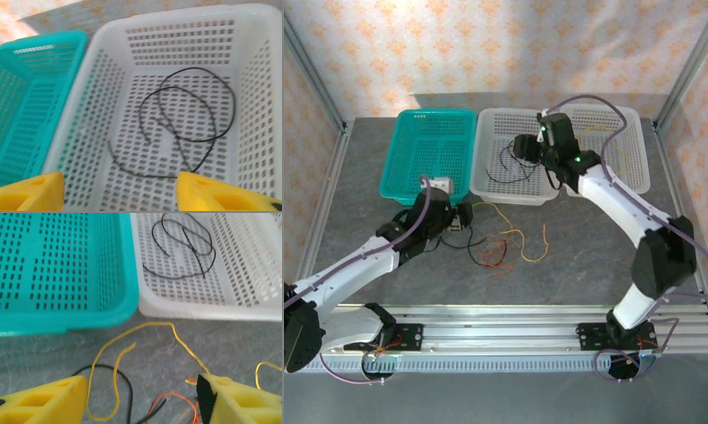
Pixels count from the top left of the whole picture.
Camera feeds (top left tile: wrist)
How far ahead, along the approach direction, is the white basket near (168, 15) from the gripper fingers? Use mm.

263 millimeters

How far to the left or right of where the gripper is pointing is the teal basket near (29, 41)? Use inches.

left 7.3 inches

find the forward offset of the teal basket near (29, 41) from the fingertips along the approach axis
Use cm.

36.3 centimeters

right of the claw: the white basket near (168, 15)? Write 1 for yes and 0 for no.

1

